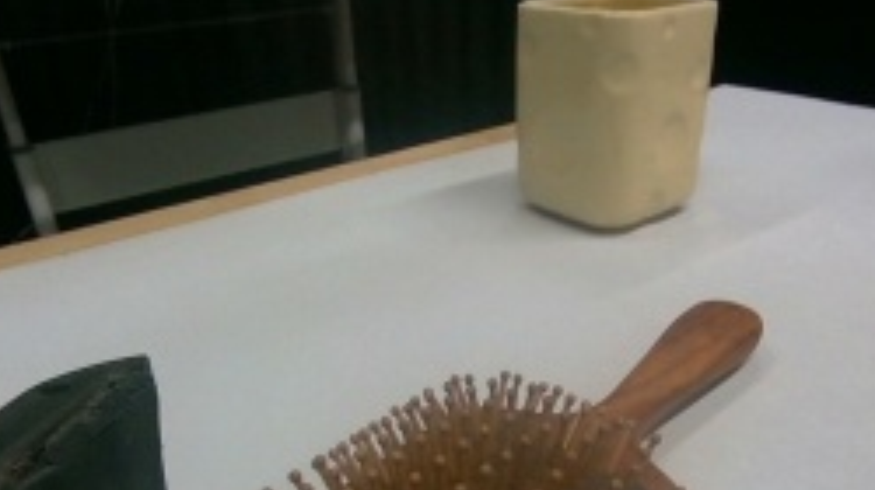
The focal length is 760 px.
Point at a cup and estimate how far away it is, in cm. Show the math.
Pixel: (617, 103)
Edge pixels: (516, 110), (705, 110)
Apparent size = 705 - 516 = 189 px
Real size ≈ 10.0 cm
Distance = focal length · real size / apparent size = 760 · 10.0 / 189 = 40.2 cm
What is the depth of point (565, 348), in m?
0.309
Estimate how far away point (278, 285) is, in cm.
36.7
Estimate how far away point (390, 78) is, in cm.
211.0
